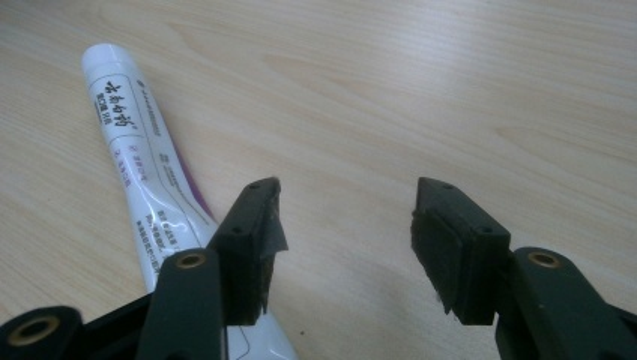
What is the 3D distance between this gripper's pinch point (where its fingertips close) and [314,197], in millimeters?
46

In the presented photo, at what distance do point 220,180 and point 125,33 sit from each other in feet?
0.517

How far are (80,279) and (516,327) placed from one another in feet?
0.538

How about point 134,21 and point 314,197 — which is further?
point 134,21

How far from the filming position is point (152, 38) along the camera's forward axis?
0.232m

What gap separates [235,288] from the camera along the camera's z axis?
7.0 centimetres

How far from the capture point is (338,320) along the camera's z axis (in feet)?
0.420

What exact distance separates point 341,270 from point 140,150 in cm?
10.2

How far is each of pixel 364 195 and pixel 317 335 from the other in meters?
0.064

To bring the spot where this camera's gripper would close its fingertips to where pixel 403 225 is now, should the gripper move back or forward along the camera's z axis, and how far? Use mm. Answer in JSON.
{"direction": "forward", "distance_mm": 34}

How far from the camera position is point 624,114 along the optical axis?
0.171 m

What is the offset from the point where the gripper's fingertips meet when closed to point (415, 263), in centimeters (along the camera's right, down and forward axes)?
(3.2, 2.9, 2.5)

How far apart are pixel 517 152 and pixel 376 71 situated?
0.091 m

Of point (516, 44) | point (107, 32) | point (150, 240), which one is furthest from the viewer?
point (107, 32)

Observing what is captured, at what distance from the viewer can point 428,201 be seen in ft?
0.297

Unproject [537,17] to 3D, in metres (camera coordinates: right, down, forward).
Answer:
(0.147, -0.110, 0.218)

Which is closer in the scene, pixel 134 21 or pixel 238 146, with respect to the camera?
pixel 238 146

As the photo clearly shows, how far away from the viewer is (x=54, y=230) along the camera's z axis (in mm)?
156

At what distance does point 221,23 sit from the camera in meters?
0.236

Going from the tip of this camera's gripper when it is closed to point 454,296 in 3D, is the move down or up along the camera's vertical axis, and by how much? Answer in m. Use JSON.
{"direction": "down", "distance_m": 0.020}

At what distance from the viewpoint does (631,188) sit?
0.149 meters

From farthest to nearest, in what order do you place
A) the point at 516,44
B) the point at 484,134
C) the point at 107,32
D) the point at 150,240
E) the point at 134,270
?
the point at 107,32 → the point at 516,44 → the point at 484,134 → the point at 134,270 → the point at 150,240

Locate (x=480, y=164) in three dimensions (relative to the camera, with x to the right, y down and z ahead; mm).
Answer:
(80, -8, 161)

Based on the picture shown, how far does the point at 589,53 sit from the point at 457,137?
0.360 ft

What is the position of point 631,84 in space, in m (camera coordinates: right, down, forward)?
(0.175, -0.053, 0.181)

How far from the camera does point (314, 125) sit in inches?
7.09

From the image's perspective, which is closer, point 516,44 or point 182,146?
point 182,146
